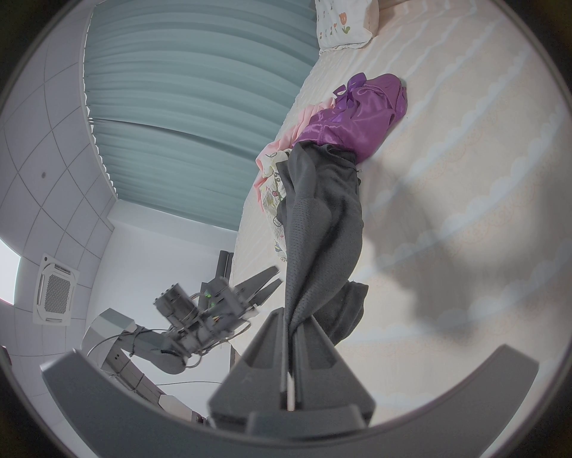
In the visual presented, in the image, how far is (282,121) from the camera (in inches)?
51.48

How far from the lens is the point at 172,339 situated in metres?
0.187

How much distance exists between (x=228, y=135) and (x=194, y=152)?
0.505 metres

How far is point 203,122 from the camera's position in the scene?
125.1 centimetres

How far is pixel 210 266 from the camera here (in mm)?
2807

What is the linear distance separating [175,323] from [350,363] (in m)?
0.263

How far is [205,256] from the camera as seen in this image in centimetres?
282.7

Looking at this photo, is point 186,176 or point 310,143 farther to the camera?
point 186,176

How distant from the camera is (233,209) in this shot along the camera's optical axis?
97.99 inches

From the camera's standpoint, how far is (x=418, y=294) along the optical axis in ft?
0.368

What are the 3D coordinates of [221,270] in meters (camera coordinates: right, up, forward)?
(-1.160, -0.739, 2.617)

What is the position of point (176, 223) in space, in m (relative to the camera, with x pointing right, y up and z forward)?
(-2.030, 0.113, 2.521)

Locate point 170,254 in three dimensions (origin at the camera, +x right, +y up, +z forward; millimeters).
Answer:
(-2194, -488, 2521)

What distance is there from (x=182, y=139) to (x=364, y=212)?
1.991m

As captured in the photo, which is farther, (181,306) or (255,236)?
(255,236)

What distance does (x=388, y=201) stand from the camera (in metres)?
0.170

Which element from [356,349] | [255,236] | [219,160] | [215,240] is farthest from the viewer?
[215,240]

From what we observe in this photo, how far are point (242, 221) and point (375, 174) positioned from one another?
4.924 feet

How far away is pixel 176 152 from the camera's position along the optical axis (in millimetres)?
1509

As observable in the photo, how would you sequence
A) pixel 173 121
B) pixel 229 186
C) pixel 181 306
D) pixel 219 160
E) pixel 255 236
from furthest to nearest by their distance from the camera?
pixel 229 186, pixel 219 160, pixel 173 121, pixel 255 236, pixel 181 306

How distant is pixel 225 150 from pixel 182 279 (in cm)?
238.3

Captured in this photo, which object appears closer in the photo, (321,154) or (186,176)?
(321,154)

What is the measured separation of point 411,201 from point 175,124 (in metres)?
2.003
